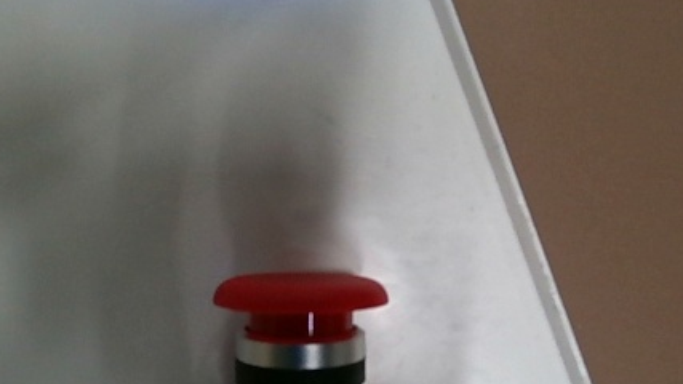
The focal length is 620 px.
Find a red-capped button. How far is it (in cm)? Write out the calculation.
Location: (298, 308)
Opposite edges: (226, 308), (368, 308)
Size in the image = 368 - 226 = 142 px
Actual size ≈ 3.2 cm
Distance = focal length × actual size / size in the image = 620 × 3.2 / 142 = 14.0 cm
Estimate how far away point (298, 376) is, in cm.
13.9
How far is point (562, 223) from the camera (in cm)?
18.6
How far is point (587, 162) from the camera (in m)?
0.185
